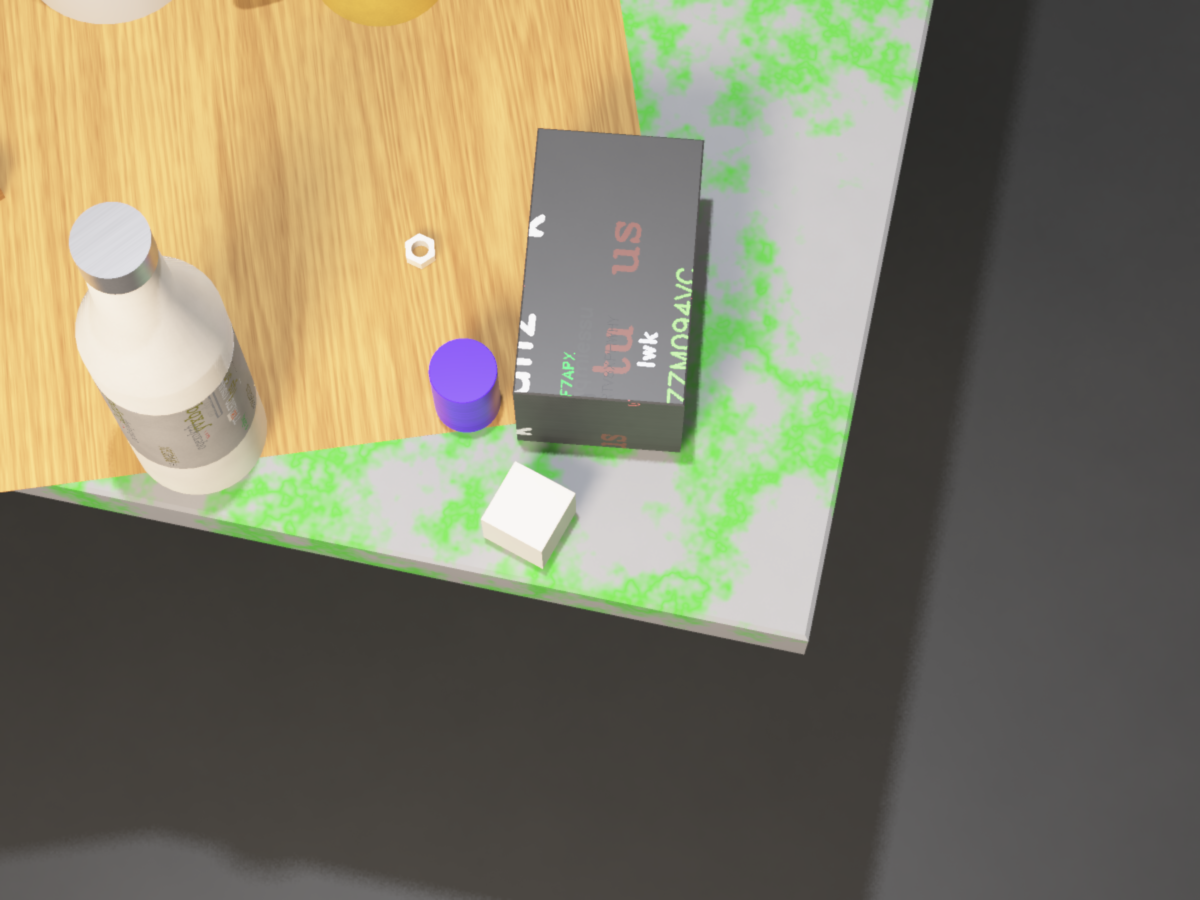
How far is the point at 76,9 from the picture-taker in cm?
126.0

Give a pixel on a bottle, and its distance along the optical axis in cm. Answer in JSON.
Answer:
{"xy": [164, 355], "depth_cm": 105.5}

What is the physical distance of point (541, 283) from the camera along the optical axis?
116.1 cm

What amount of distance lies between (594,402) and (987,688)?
75.3cm

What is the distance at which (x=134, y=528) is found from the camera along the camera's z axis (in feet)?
6.120

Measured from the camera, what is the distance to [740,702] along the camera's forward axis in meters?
1.829

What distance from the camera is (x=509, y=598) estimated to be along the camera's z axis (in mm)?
1851

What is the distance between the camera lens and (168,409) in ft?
3.573

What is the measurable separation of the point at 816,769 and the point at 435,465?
67.7 centimetres

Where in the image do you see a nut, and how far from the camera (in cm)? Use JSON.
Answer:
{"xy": [420, 242], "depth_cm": 123.5}

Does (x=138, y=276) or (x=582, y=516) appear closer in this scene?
(x=138, y=276)

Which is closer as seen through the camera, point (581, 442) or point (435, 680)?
point (581, 442)

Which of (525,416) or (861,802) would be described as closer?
(525,416)

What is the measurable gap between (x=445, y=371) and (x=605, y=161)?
0.114 metres

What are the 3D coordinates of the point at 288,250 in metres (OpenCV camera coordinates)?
(-0.142, -0.091, 1.238)

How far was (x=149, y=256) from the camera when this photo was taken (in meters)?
0.994

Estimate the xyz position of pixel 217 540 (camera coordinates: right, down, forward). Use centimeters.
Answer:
(-26.2, 6.2, 186.3)

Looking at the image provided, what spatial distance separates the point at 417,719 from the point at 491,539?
2.137ft

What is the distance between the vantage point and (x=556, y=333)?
115.4 cm
